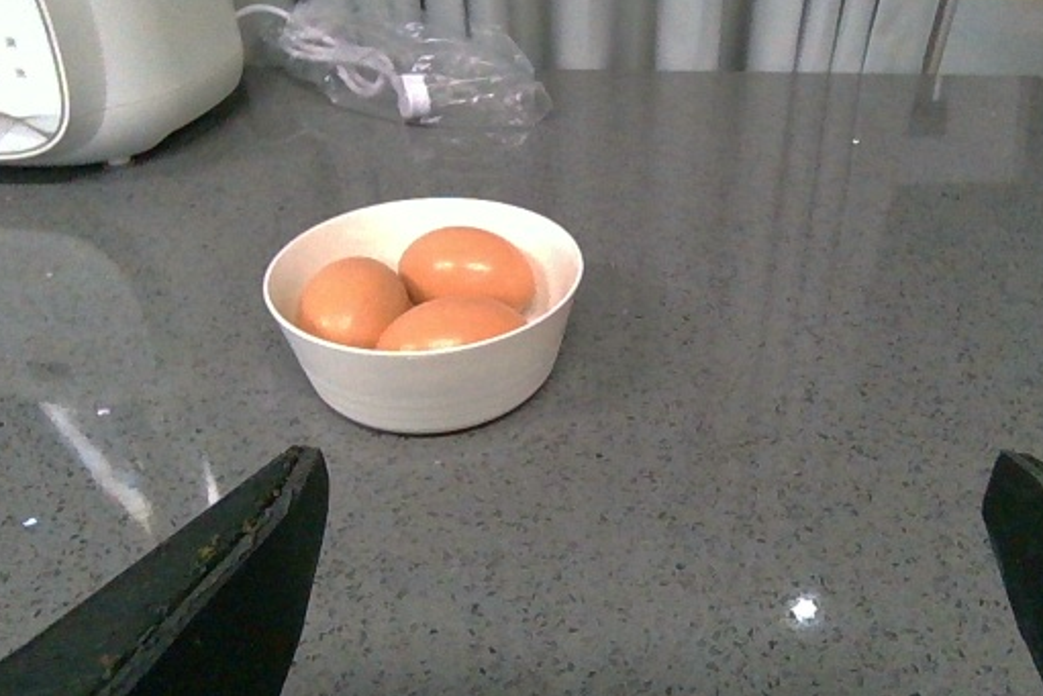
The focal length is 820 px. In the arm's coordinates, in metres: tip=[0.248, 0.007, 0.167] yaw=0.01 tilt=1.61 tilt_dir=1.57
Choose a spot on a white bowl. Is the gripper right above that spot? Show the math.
White bowl: pixel (425, 380)
Spot straight below the gripper: below the image
Offset right in the image ≈ -0.060 m
Offset up in the image ≈ 0.146 m
Image right, in the arm's axes = (cos(yaw), sin(yaw)) = (cos(0.01), sin(0.01)) = (1.000, 0.010)
Image up, in the arm's axes = (-sin(yaw), cos(yaw)) = (-0.010, 1.000)
Move = offset right · image right + offset up · image up = -0.060 · (1.000, 0.010) + 0.146 · (-0.010, 1.000) = (-0.061, 0.145) m
Target = tip + move = (0.248, 0.007) + (-0.061, 0.145) = (0.187, 0.152) m
Distance to move = √((-0.061)² + 0.145²) = 0.157 m
Lined up (within 0.02 m)? 0.157 ≥ 0.02, so no
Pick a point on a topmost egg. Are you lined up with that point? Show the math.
Topmost egg: pixel (468, 264)
Spot straight below the gripper: below the image
Offset right in the image ≈ -0.053 m
Offset up in the image ≈ 0.220 m
Image right, in the arm's axes = (cos(yaw), sin(yaw)) = (cos(0.01), sin(0.01)) = (1.000, 0.010)
Image up, in the arm's axes = (-sin(yaw), cos(yaw)) = (-0.010, 1.000)
Move = offset right · image right + offset up · image up = -0.053 · (1.000, 0.010) + 0.220 · (-0.010, 1.000) = (-0.055, 0.219) m
Target = tip + move = (0.248, 0.007) + (-0.055, 0.219) = (0.193, 0.226) m
Distance to move = √((-0.055)² + 0.219²) = 0.226 m
Lined up (within 0.02 m)? 0.226 ≥ 0.02, so no
